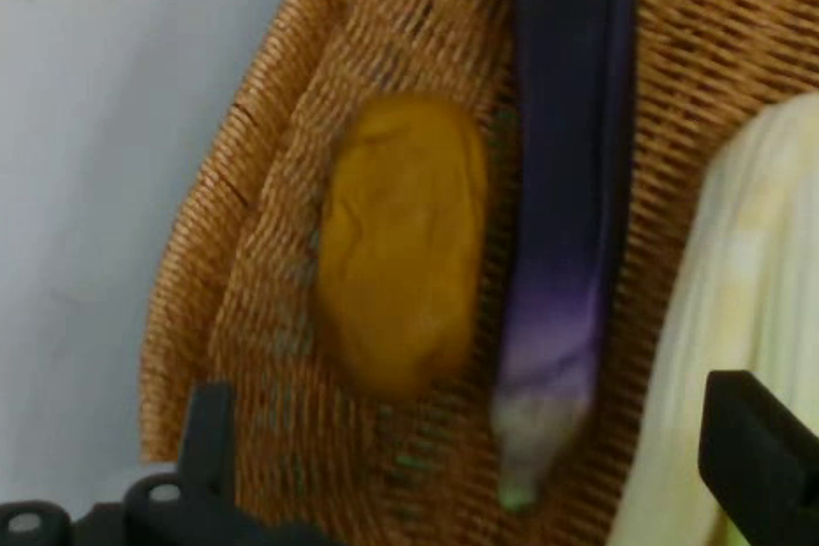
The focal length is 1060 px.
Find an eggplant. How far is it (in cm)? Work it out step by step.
Pixel: (573, 129)
Endpoints: (522, 187), (628, 191)
Size in the image = sqrt((628 - 522)**2 + (191 - 187)**2) = 106 px
True size ~ 3.1 cm
Distance = focal length * true size / size in the image = 1060 * 3.1 / 106 = 31.0 cm
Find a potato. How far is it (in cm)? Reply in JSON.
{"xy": [400, 242], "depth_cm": 30.5}
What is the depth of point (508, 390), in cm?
30.7
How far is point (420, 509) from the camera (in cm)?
33.4
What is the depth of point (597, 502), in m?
0.318
